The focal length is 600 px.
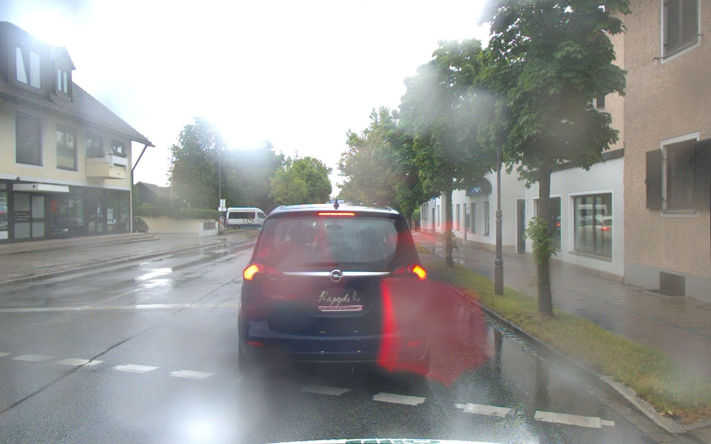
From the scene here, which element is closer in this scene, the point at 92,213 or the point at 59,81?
the point at 59,81

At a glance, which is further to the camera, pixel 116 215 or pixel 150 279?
pixel 116 215

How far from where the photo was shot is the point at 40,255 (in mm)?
24378

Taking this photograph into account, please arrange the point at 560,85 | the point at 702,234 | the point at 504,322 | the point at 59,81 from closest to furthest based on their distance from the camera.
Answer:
the point at 560,85 → the point at 504,322 → the point at 702,234 → the point at 59,81

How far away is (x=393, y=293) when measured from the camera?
5041 mm

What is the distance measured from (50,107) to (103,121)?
7069 mm

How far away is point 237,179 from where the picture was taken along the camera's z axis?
5802cm

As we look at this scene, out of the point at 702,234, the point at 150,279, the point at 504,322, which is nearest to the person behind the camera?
the point at 504,322

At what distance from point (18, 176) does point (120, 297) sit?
17.9 meters

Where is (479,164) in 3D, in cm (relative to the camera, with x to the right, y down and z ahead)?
(340, -149, 1718)

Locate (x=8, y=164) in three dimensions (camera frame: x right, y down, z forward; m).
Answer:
(-15.05, -2.21, 25.49)

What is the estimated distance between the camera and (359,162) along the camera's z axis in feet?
184

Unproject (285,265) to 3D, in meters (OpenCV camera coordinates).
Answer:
(-0.63, 0.37, 4.98)

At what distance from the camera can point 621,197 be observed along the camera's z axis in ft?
45.6

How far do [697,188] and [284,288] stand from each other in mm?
8678

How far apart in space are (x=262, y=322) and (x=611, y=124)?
561 cm

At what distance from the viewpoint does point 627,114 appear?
533 inches

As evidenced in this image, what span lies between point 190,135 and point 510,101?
54.9 meters

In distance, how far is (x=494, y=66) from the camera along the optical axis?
864 cm

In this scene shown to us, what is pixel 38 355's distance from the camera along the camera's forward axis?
268 inches

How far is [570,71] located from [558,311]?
3.74 m

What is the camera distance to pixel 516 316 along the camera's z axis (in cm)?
874

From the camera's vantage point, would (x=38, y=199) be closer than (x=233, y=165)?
Yes
